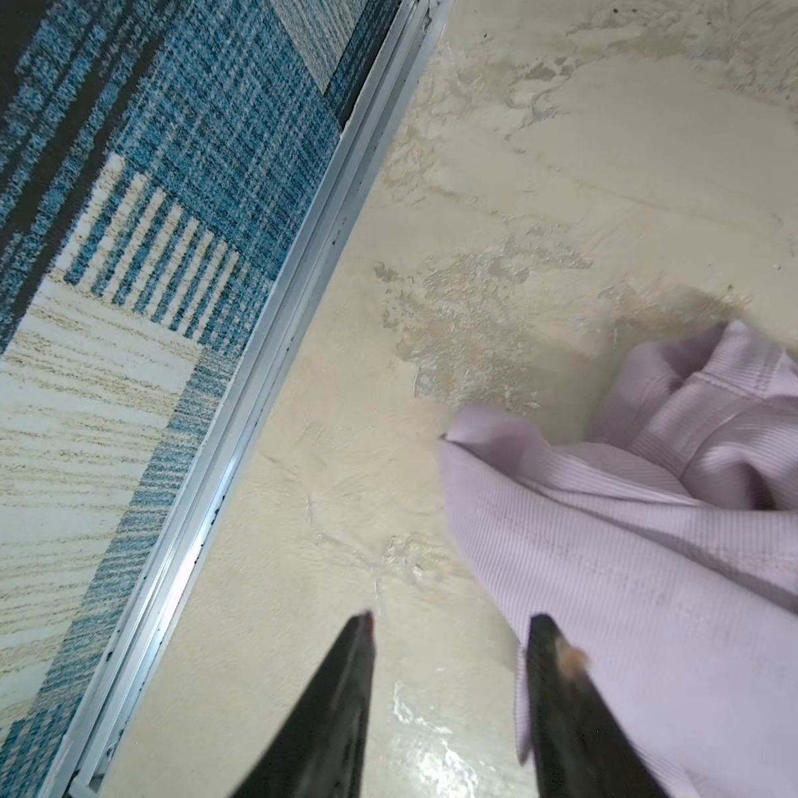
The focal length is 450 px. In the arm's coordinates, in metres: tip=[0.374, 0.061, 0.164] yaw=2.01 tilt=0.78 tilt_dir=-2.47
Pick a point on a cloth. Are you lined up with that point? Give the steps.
Cloth: pixel (777, 560)
Spot straight below the gripper: (495, 589)
Gap right in the image: about 0.094 m
Gap up in the image: about 0.011 m
Image right, in the arm's axes = (cos(yaw), sin(yaw)) = (cos(2.01), sin(2.01)) = (-0.425, 0.905)
Image up, in the arm's axes = (-sin(yaw), cos(yaw)) = (-0.905, -0.425)
Move = gap right * image right + gap up * image up = 0.094 * (-0.425, 0.905) + 0.011 * (-0.905, -0.425) = (-0.050, 0.080) m
New position = tip + move = (0.374, 0.061) + (-0.050, 0.080) = (0.324, 0.141) m
Distance to move = sqrt((-0.050)^2 + 0.080^2) = 0.094 m
Lined up (within 0.02 m)? 0.094 >= 0.02, so no
